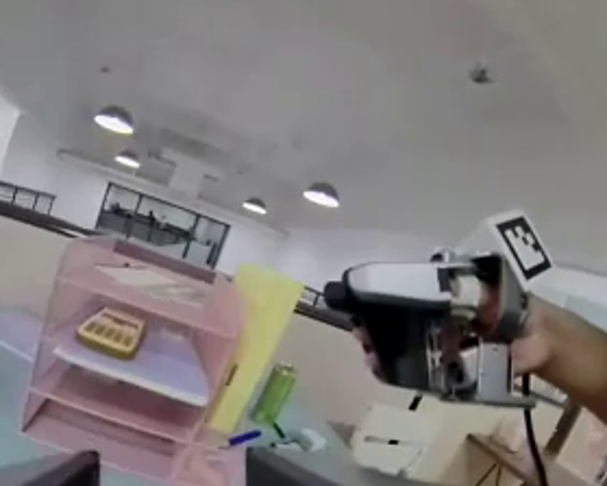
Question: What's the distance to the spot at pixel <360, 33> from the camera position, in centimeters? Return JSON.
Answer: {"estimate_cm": 329.8}

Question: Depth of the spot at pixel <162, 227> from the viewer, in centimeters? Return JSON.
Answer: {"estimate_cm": 732.6}

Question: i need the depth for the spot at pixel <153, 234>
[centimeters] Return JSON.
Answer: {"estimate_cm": 723.2}

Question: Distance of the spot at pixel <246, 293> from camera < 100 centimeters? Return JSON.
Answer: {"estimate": true}

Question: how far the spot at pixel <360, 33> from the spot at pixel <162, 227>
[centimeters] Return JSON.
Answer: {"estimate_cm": 590.6}

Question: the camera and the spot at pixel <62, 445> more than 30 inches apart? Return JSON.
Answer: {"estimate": false}

